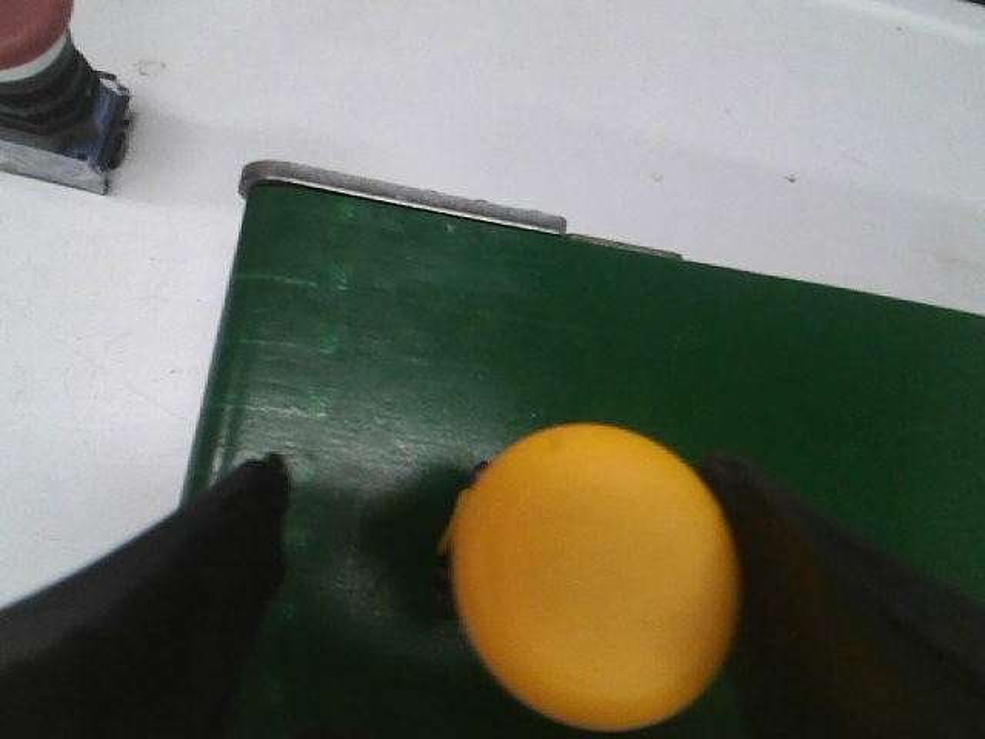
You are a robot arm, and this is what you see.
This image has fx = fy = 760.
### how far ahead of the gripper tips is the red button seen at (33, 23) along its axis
9.6 centimeters

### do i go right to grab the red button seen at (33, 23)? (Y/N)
N

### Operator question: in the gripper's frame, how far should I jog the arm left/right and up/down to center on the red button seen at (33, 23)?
10.5 centimeters left; 7.8 centimeters up

